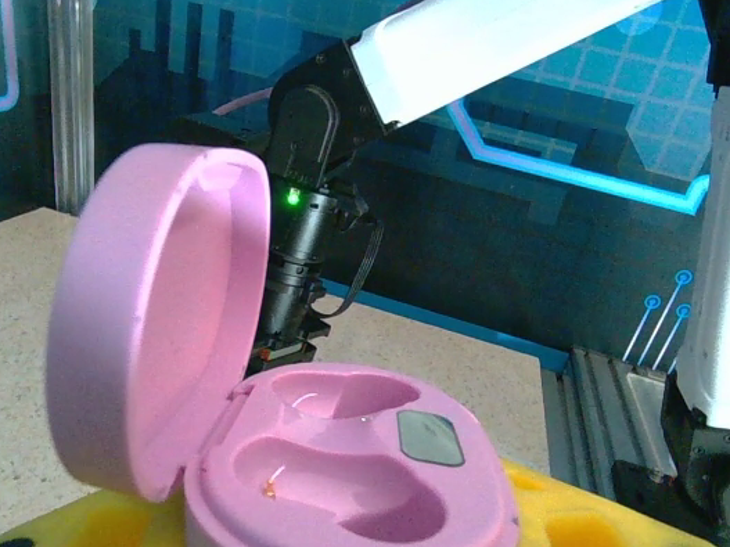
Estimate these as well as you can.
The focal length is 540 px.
[request] Am I right that point (387, 353) is closer to the camera than point (223, 463), or not?
a) Yes b) No
[reply] b)
[request] What's the depth to the pink charging case at (356, 508)?
a) 67 mm b) 140 mm
[reply] a)
[request] Which is the far one, point (123, 190) or point (107, 136)?
a) point (107, 136) b) point (123, 190)
[reply] a)
[request] Where along the depth axis is point (227, 97), counting from the camera?
a) 459 mm b) 307 mm c) 206 mm d) 685 mm
[reply] d)
[request] Could you estimate how far point (179, 54) is from the camera?
a) 681 mm b) 1968 mm c) 970 mm d) 1382 mm
[reply] a)
[request] Please report the distance between the lens and point (585, 424).
a) 231 mm b) 863 mm c) 358 mm d) 556 mm
[reply] d)
[request] Estimate the distance that separates point (585, 424) and point (123, 190).
a) 585 mm b) 1160 mm
[reply] a)
